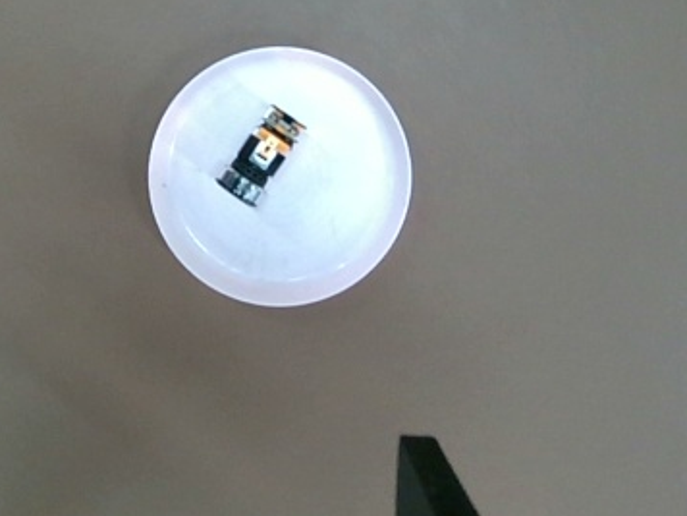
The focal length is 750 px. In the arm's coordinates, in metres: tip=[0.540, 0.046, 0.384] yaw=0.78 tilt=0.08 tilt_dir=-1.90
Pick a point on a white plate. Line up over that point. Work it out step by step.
White plate: at (327, 221)
Going straight down, the gripper lands at: (252, 186)
Gap right in the picture ~ 0.053 m
Gap up in the picture ~ -0.027 m
Picture right, in the arm's axes = (cos(yaw), sin(yaw)) = (cos(0.78), sin(0.78)) = (0.711, 0.703)
Picture up, in the arm's axes = (-sin(yaw), cos(yaw)) = (-0.703, 0.711)
Move = gap right * picture right + gap up * picture up = 0.053 * (0.711, 0.703) + (-0.027) * (-0.703, 0.711) = (0.057, 0.018) m
Target = tip + move = (0.540, 0.046) + (0.057, 0.018) = (0.597, 0.064) m
Length of the move = sqrt(0.057**2 + 0.018**2) = 0.060 m
Lined up before the move (within 0.02 m)? 0.060 >= 0.02, so no
